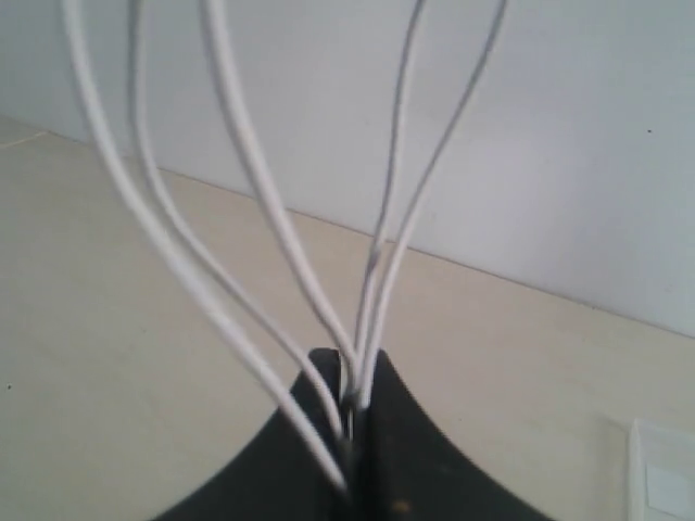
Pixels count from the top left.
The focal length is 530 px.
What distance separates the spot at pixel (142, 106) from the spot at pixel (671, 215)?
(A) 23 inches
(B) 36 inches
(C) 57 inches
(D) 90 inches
(A) 23 inches

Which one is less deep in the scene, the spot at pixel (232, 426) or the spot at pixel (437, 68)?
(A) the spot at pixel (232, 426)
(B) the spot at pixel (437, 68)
(A) the spot at pixel (232, 426)

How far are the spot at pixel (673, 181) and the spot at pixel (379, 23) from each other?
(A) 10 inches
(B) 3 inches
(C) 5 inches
(A) 10 inches

